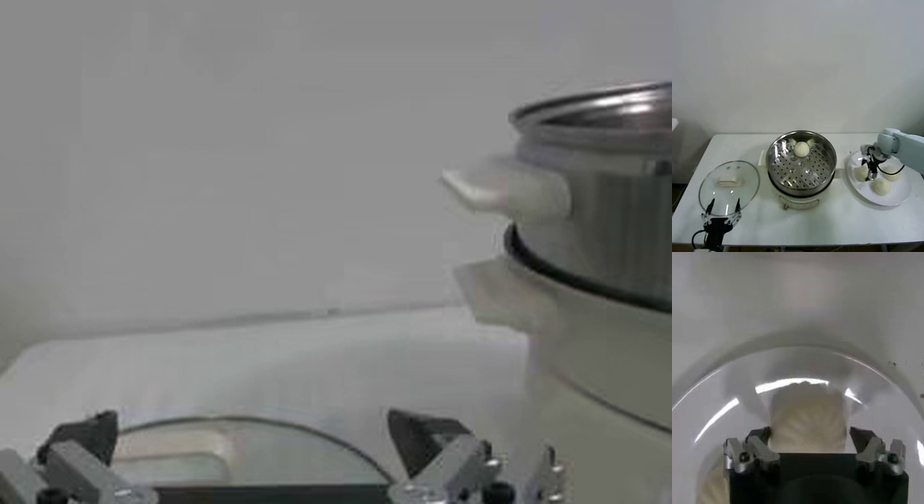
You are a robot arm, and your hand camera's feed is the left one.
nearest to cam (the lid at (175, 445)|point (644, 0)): the lid at (175, 445)
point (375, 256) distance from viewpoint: 71.8 centimeters
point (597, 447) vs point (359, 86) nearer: point (597, 447)
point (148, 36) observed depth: 63.7 centimeters
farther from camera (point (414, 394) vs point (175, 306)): point (175, 306)
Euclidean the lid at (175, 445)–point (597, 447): 21.5 centimeters
